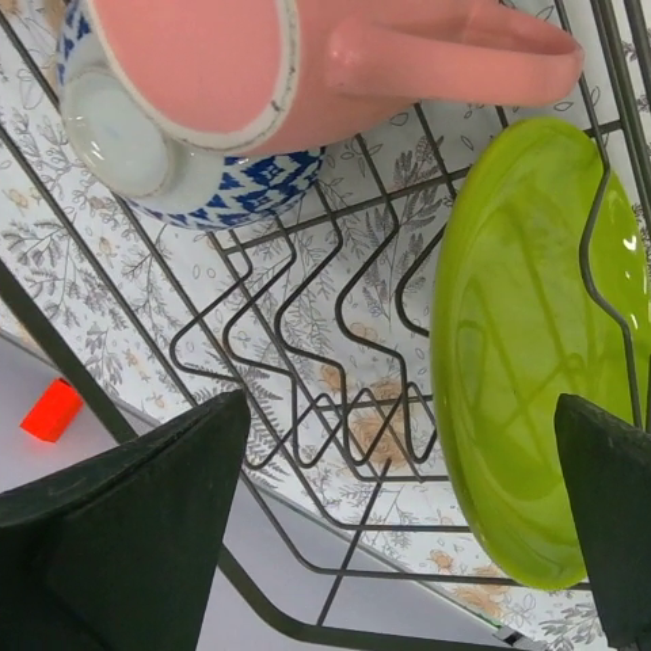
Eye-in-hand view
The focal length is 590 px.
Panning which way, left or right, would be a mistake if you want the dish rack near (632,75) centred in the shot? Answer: left
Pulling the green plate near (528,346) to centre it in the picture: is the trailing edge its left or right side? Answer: right
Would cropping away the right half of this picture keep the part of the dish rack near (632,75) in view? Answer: no
